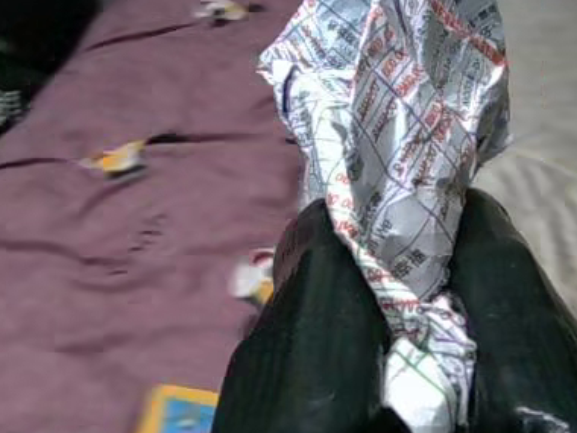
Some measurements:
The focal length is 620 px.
Looking through the camera, the crumpled printed wrapper seen at (404, 107) is about 7.7 centimetres away.
Between pixel (453, 163) and pixel (114, 148), the one closer to the camera is pixel (453, 163).
Pixel (395, 227) lies at roughly 6.9 centimetres from the camera.
